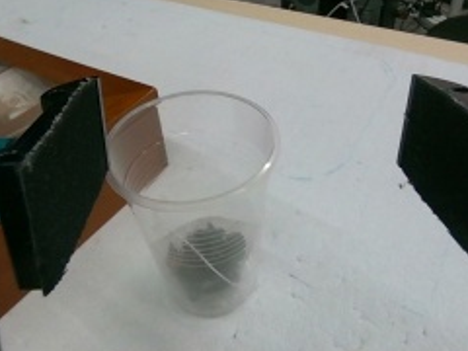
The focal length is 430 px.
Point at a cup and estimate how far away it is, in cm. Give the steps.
Location: (194, 143)
Edge pixels: (193, 92), (193, 312)
Size in pixels = 312 - 92 = 220 px
Actual size ≈ 10.5 cm
Distance from the camera = focal length · actual size / size in pixels = 430 · 10.5 / 220 = 20.5 cm
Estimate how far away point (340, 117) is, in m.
0.324
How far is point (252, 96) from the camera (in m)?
0.354
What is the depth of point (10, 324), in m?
0.212
